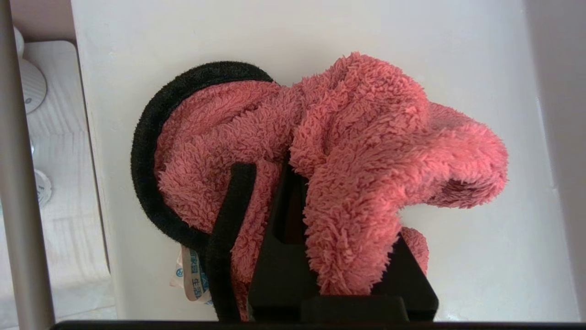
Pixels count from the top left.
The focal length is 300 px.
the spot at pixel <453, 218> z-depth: 12 centimetres
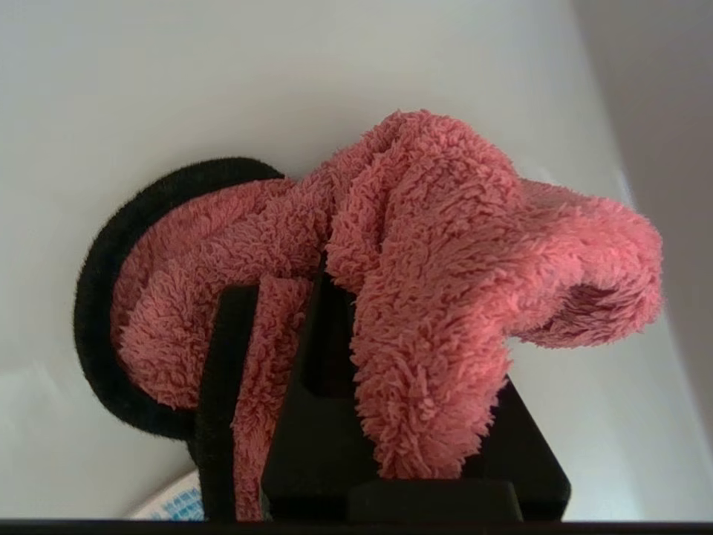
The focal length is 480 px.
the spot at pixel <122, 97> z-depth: 15 centimetres
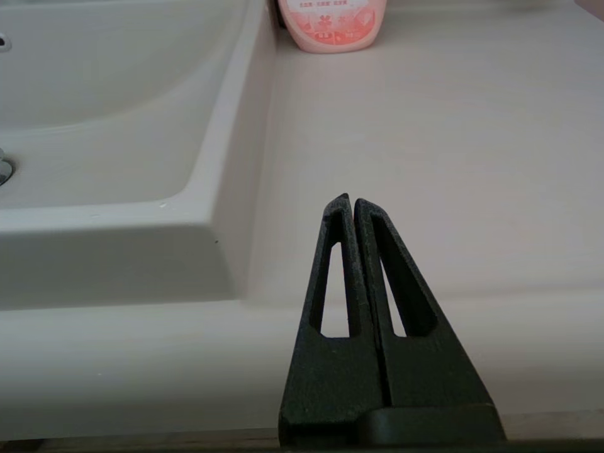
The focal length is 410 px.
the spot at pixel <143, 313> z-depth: 19 centimetres
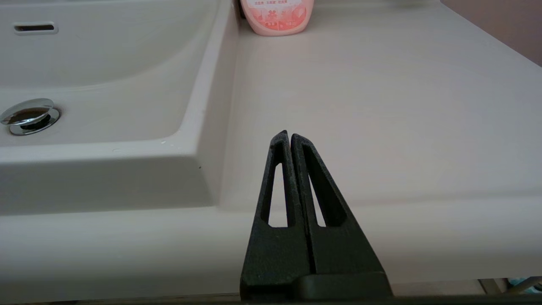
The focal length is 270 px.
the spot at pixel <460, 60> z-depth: 32 centimetres
